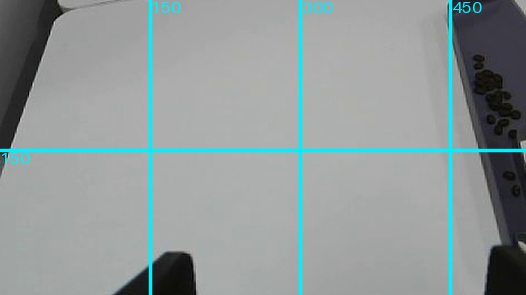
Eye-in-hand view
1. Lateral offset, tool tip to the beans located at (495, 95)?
right 143 mm
